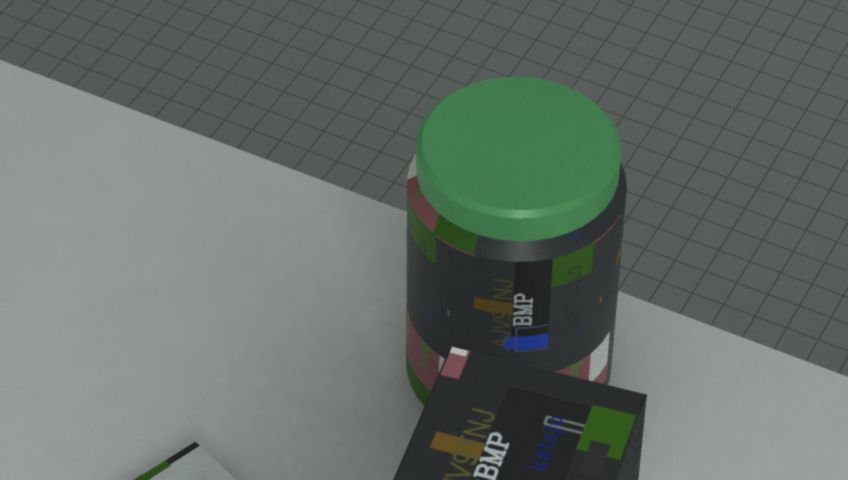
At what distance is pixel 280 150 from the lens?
6.790 ft

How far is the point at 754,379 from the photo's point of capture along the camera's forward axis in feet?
3.464

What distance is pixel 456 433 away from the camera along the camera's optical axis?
75.2cm

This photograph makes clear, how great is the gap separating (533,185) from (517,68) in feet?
3.890

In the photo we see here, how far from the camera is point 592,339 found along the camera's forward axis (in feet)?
3.295

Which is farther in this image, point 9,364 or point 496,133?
point 9,364

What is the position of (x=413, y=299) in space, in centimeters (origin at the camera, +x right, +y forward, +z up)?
(-0.4, 100.8, -2.1)

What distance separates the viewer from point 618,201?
0.976m

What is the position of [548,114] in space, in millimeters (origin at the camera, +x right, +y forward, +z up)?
(44, 981, 44)

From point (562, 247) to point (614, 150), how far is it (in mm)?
39

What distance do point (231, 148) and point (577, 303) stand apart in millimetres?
215

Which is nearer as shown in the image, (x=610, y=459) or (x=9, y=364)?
(x=610, y=459)

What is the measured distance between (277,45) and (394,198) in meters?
0.190

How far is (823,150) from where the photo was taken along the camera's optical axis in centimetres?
207.5

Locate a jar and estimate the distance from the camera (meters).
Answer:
[514, 230], 0.952 meters

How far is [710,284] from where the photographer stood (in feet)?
6.489

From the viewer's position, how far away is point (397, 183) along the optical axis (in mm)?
2046

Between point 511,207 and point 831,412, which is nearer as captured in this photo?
point 511,207
